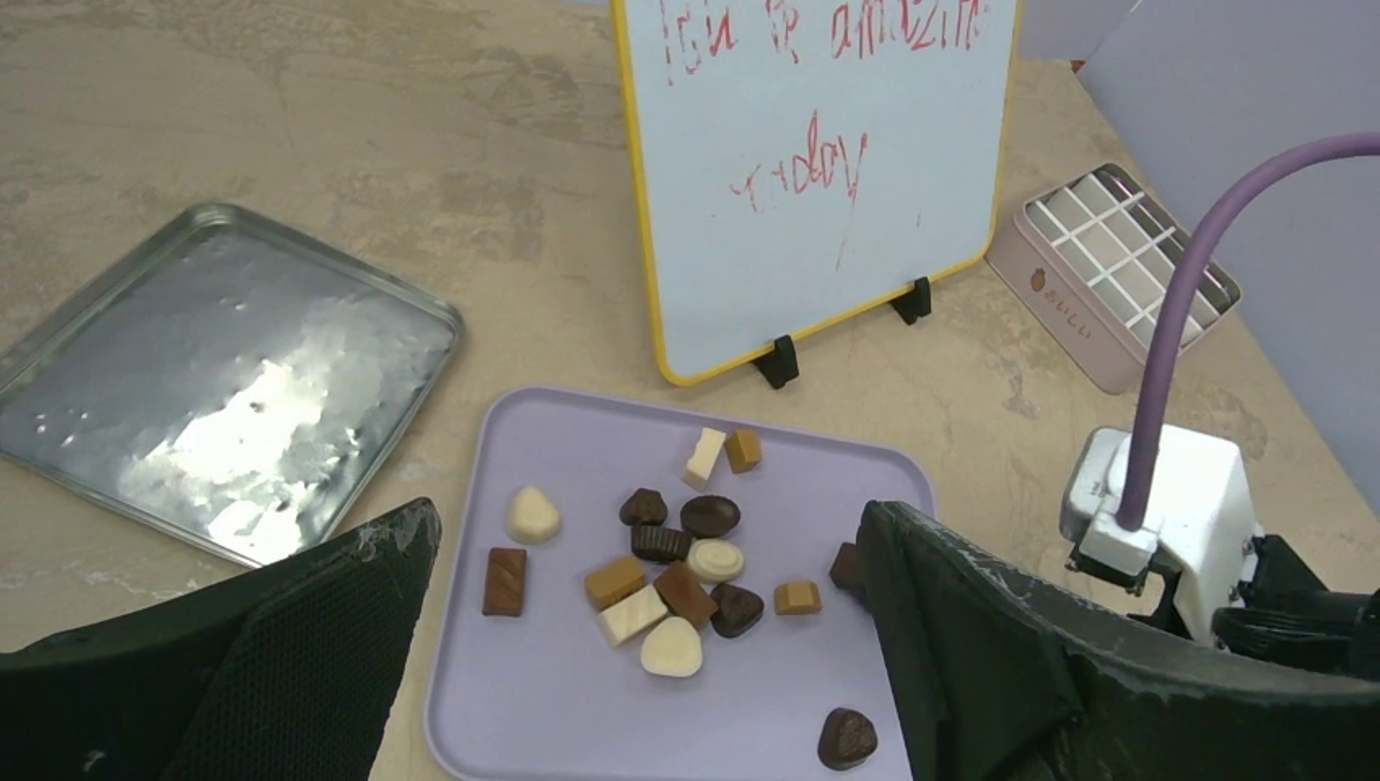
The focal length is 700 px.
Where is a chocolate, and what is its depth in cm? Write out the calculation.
Pixel: (711, 513)
Opposite edges: (681, 516), (739, 516)
Size in the image = 739 − 681 = 58 px
Real size ≈ 3.5 cm
Depth = focal length × real size ÷ size in the image = 700 × 3.5 ÷ 58 = 42.2 cm
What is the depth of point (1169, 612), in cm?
25.0
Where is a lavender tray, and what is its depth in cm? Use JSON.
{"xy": [549, 708], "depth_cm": 36.1}
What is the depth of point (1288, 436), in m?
0.659
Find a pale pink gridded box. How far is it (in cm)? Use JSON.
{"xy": [1084, 253], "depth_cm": 60.9}
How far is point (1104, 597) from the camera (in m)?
0.505
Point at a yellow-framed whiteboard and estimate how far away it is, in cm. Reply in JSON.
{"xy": [817, 106], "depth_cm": 43.5}
